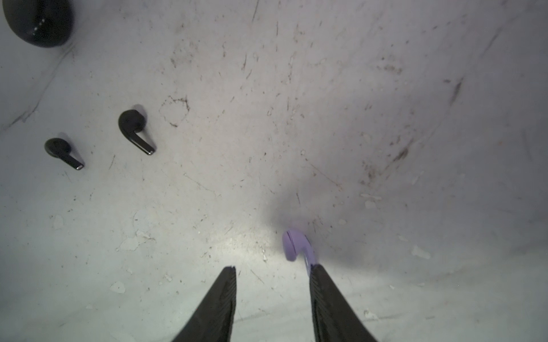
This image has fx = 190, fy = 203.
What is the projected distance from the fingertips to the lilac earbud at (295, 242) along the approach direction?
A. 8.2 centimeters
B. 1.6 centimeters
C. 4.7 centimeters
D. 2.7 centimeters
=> D. 2.7 centimeters
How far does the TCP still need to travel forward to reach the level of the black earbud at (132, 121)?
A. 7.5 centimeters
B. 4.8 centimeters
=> A. 7.5 centimeters
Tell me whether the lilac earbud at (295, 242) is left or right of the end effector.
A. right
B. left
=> A. right
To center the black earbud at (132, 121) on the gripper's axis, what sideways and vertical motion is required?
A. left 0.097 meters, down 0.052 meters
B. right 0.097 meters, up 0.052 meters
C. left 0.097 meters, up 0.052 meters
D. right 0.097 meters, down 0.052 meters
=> C. left 0.097 meters, up 0.052 meters
